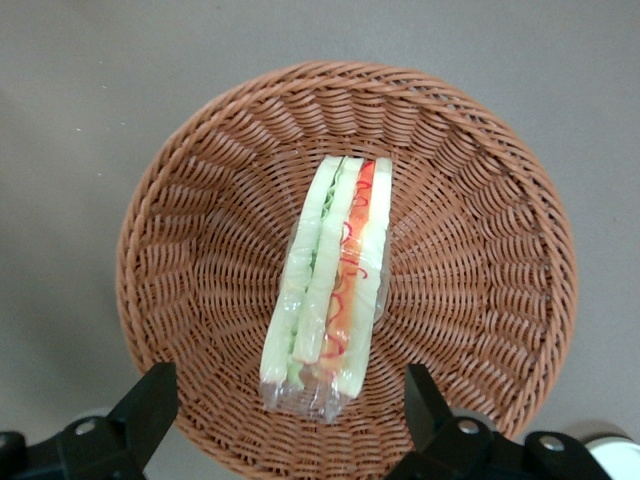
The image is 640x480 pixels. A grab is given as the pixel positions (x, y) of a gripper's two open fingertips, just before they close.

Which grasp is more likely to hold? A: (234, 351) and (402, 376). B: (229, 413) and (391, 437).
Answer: A

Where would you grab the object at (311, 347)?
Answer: [[258, 294], [400, 295]]

